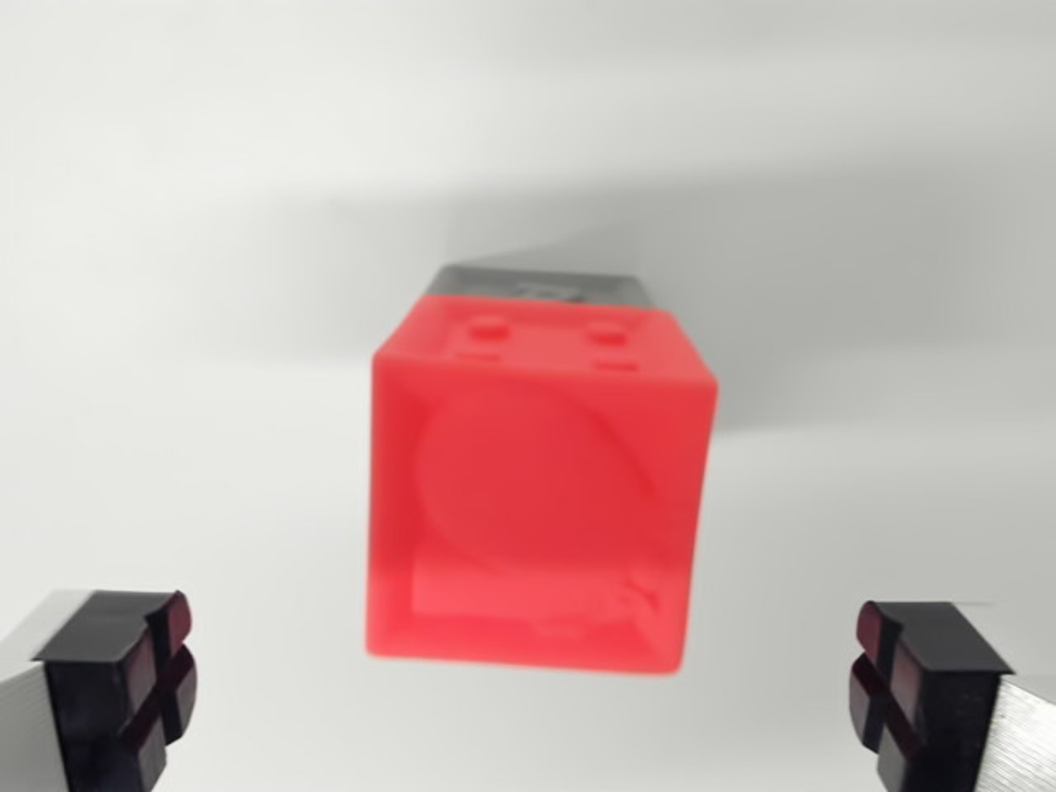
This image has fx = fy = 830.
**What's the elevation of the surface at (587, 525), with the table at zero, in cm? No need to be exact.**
11

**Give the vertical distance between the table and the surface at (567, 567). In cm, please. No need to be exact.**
11

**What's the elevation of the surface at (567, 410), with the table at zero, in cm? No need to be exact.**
11

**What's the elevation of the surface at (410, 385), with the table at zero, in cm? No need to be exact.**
11

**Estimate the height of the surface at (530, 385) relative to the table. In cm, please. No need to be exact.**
11

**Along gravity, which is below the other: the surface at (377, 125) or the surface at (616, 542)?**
surface at (377, 125)

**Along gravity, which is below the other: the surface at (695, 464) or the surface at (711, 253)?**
surface at (711, 253)

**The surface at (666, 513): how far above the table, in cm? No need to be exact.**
11

